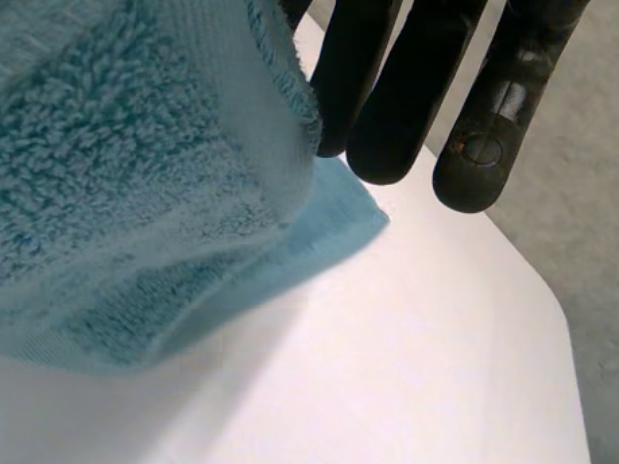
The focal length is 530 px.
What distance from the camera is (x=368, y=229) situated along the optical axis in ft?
1.238

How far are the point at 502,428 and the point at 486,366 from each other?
48 mm

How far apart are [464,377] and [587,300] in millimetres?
389

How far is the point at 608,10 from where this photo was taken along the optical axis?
54.2 centimetres

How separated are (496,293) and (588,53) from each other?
28.6 cm

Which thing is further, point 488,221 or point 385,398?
point 488,221

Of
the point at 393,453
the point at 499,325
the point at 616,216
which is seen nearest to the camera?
the point at 393,453

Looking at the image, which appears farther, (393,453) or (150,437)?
(393,453)

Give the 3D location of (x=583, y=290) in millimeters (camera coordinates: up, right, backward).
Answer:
(-72, 338, -661)

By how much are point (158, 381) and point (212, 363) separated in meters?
0.026

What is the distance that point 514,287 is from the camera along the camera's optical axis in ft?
1.835

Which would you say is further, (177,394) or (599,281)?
(599,281)

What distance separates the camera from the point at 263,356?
236 millimetres

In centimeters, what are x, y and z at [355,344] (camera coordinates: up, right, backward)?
(-6.0, 2.4, -28.9)

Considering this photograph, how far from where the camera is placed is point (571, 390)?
50.7 cm

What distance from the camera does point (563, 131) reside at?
601 mm

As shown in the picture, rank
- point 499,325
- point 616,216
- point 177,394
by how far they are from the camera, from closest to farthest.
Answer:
point 177,394 → point 499,325 → point 616,216

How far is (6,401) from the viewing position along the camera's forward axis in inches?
6.09

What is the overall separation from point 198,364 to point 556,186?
54.5 cm

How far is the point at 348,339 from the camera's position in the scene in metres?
0.288

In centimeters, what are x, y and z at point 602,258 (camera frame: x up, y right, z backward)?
(-3.1, 35.0, -63.9)

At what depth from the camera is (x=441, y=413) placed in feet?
1.025

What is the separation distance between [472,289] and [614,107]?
29.0 centimetres
